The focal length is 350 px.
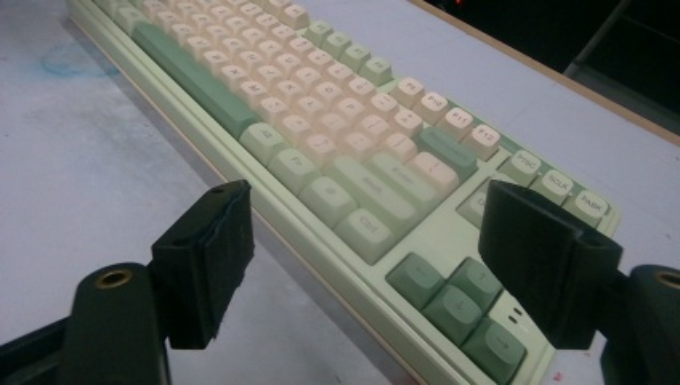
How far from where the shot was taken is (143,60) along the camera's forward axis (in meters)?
0.21

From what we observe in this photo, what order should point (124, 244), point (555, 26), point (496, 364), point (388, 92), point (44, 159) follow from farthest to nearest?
point (555, 26) → point (388, 92) → point (44, 159) → point (124, 244) → point (496, 364)

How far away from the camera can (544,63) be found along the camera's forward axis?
4.882ft

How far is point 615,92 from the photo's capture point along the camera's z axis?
4.435 feet

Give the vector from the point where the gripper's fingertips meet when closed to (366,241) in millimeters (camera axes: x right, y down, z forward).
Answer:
(3, 14, 34)

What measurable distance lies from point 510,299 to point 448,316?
3.6 cm

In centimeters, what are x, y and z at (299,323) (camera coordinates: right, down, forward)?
(-1.7, 5.4, 14.5)

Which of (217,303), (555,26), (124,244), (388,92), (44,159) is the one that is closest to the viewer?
(217,303)

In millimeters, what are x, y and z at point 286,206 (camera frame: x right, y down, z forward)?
(-24, 6, 159)

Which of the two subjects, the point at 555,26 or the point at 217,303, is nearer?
the point at 217,303

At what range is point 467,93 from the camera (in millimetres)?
320

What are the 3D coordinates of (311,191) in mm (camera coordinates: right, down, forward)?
(-12, 0, 159)

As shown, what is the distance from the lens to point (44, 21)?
0.25 m

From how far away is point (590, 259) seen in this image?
0.07 metres

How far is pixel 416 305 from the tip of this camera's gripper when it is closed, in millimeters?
50

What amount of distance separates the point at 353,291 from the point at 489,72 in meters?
0.32

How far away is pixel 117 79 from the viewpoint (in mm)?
225

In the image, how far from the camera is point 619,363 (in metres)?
0.06

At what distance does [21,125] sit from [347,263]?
0.19 metres

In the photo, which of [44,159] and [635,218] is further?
[635,218]

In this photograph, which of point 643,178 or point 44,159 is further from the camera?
point 643,178

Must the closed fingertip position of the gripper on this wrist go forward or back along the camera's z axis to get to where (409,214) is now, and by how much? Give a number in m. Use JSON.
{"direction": "forward", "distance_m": 0.047}

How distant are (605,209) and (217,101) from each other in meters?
0.21

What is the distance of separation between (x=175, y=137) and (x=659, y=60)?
1662mm

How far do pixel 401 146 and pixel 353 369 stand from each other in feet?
0.37

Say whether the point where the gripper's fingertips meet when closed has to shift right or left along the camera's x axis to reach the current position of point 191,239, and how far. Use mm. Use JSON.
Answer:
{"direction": "left", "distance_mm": 38}

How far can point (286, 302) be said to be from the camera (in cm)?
15.0
